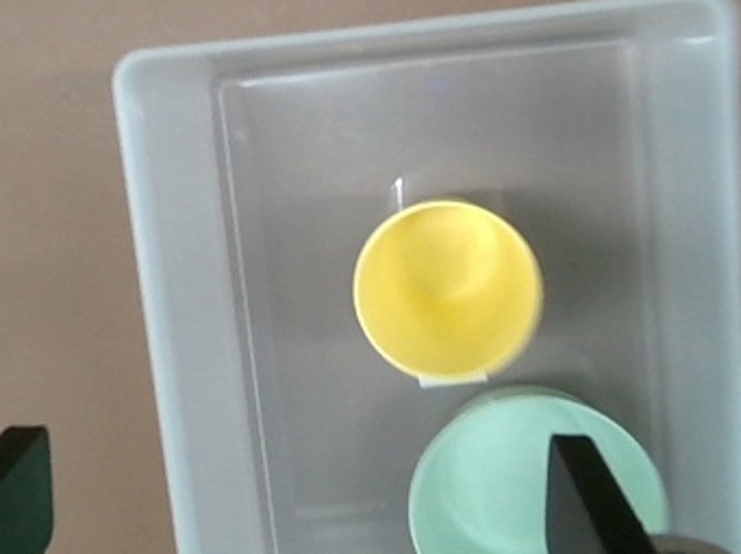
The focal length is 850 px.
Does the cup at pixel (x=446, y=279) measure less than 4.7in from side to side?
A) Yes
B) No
A) Yes
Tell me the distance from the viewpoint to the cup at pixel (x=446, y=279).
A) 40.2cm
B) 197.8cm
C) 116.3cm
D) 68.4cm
A) 40.2cm
